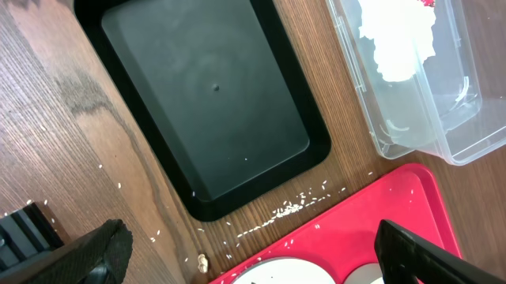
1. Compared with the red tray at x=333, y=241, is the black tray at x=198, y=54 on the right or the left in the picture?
left
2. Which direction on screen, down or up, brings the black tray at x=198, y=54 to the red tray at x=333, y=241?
down
